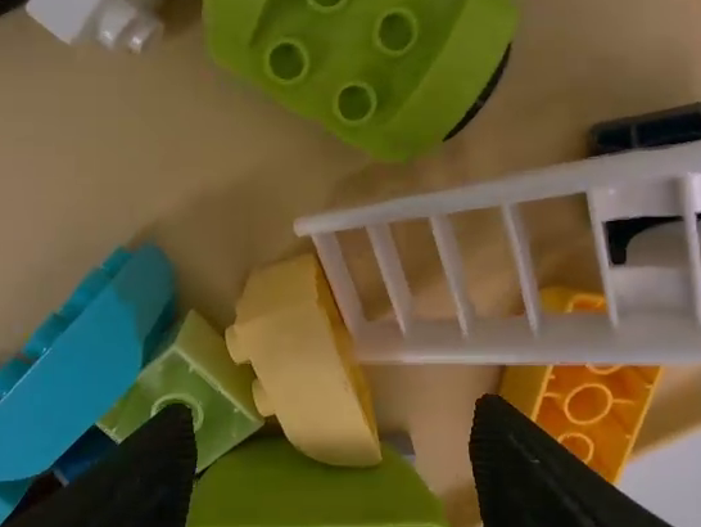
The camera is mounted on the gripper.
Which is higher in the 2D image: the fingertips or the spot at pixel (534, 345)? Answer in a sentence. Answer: The spot at pixel (534, 345) is higher in the 2D image.
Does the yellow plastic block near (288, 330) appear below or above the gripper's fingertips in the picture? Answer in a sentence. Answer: In the picture, the yellow plastic block near (288, 330) is above the gripper's fingertips.
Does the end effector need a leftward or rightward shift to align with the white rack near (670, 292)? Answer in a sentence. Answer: The white rack near (670, 292) lies to the gripper's right.
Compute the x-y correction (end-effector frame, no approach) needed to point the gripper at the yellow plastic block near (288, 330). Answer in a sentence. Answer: Getting the TCP in line with the yellow plastic block near (288, 330) takes 1.1 centimetres to the left and 0.1 centimetres up.
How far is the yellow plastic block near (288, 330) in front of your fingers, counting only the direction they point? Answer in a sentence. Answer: The axial distance from the jaws to the yellow plastic block near (288, 330) is 2.9 centimetres.
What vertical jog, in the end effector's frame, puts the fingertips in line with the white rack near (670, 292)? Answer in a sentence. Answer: Seen from the wrist camera, the white rack near (670, 292) sits off the gripper axis vertically, at 1.8 centimetres up.
